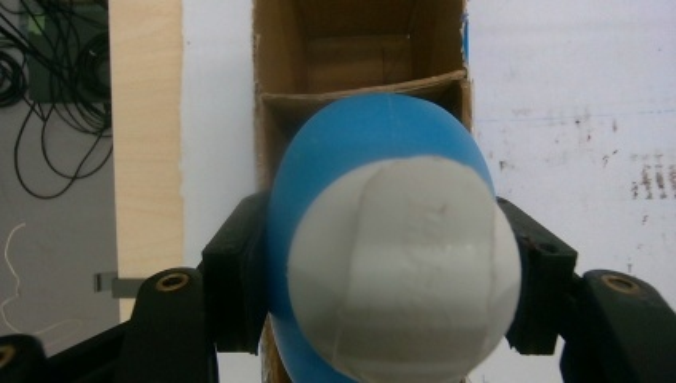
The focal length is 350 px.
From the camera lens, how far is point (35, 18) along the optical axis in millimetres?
1040

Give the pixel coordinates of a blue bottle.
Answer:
[391,240]

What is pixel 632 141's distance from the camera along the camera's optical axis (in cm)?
30.8

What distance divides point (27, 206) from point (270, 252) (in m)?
1.475

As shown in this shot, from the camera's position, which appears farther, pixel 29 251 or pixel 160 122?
pixel 29 251

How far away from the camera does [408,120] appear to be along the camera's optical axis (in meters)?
0.078

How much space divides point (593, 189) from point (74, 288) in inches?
55.71

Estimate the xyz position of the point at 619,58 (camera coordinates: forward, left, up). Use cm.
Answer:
(30.9, -25.4, 12.0)

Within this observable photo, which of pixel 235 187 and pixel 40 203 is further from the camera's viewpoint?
pixel 40 203

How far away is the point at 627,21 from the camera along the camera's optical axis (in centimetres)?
30.9

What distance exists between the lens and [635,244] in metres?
0.308

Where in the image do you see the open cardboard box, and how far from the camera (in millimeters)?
(359, 48), 319 millimeters

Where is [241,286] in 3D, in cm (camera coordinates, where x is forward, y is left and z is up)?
(7.2, 2.0, -2.0)

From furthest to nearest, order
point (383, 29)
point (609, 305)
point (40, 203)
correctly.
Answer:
point (40, 203)
point (383, 29)
point (609, 305)

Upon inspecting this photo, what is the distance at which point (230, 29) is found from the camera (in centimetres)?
33.5

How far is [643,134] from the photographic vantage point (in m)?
0.308

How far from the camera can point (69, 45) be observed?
1.035 metres

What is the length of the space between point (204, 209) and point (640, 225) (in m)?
0.402

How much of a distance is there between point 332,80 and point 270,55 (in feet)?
0.481
